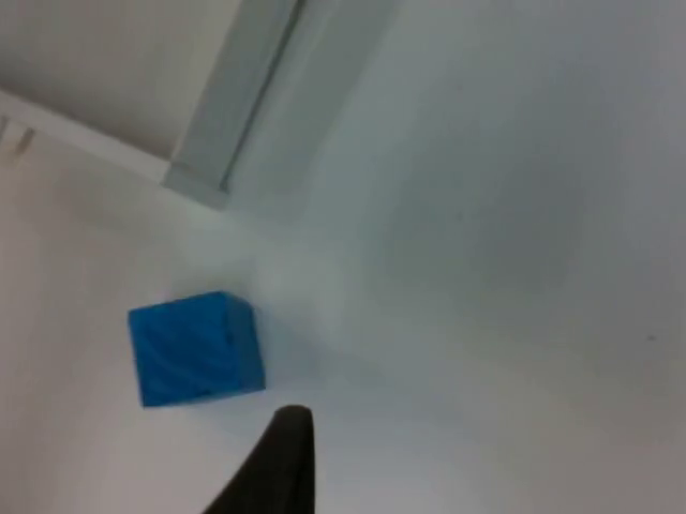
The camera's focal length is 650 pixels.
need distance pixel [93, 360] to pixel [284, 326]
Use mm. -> 110 mm.
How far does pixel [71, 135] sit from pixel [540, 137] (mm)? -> 253 mm.
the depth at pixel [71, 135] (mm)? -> 342 mm.
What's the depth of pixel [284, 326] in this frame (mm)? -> 361 mm.
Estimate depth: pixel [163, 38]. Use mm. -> 411 mm.
